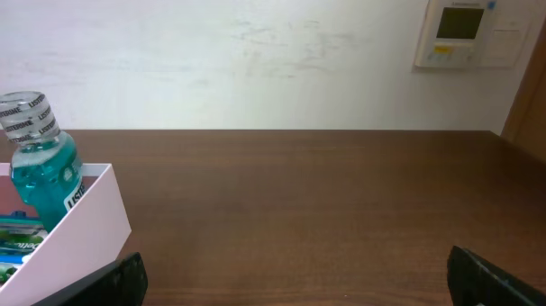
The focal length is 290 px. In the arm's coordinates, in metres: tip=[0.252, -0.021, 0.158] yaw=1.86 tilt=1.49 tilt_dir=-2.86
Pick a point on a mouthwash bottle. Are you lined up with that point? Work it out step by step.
Mouthwash bottle: pixel (47, 163)
Going straight down, the gripper lands: below the image
Error right in the image ≈ -0.184 m
Error up in the image ≈ 0.129 m
Image right, in the arm's axes = (cos(yaw), sin(yaw)) = (cos(1.86), sin(1.86)) = (-0.285, 0.958)
Image up, in the arm's axes = (-sin(yaw), cos(yaw)) = (-0.958, -0.285)
Move = error right * image right + error up * image up = -0.184 * (-0.285, 0.958) + 0.129 * (-0.958, -0.285) = (-0.071, -0.213) m
Target = tip + move = (0.252, -0.021) + (-0.071, -0.213) = (0.181, -0.234) m
Length of the move = sqrt((-0.071)^2 + (-0.213)^2) = 0.225 m
Lined up (within 0.02 m)? 0.225 >= 0.02, so no
